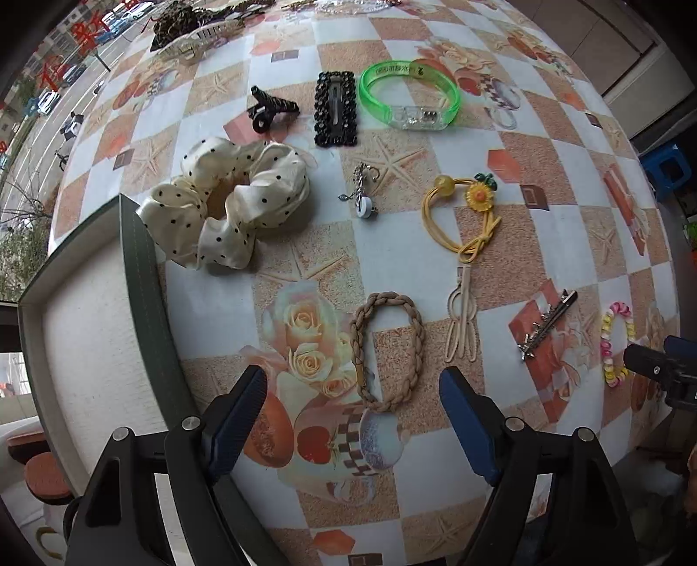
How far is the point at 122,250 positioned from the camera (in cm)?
11.0

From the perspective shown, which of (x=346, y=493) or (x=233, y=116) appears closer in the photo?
(x=346, y=493)

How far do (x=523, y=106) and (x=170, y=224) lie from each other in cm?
29.6

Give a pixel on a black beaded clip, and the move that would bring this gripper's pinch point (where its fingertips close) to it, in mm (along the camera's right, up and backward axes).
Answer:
[335, 109], offset (-11, 166, -24)

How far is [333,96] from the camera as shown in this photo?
15.5cm

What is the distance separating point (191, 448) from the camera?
0.053 m

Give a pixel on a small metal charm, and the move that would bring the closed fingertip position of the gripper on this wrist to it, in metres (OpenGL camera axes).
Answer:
(361, 196), offset (0.006, 0.094, -0.018)

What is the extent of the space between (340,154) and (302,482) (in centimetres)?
21.3

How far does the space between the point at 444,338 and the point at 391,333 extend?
3.1 centimetres

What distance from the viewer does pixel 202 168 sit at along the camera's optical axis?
0.389ft

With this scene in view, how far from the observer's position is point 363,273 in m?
0.151

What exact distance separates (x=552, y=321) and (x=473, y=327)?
6.2 cm

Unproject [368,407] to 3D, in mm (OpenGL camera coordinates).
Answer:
(10, -61, -141)

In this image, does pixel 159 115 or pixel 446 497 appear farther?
pixel 159 115

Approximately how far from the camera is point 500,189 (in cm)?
15.7

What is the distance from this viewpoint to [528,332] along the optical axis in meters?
0.148

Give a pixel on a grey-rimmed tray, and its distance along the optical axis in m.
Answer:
(144, 278), 0.127 m

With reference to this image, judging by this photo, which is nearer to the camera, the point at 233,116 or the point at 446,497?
the point at 446,497

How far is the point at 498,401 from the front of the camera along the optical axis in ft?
0.474

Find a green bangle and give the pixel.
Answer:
(409, 93)

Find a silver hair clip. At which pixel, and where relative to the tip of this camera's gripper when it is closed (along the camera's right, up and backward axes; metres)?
(546, 325), offset (0.129, 0.017, -0.012)

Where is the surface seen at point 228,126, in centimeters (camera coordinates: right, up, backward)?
(-9.5, 13.1, -16.0)

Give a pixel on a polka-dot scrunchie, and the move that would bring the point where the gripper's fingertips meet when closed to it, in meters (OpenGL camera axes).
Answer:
[227,204], offset (-0.069, 0.086, -0.001)
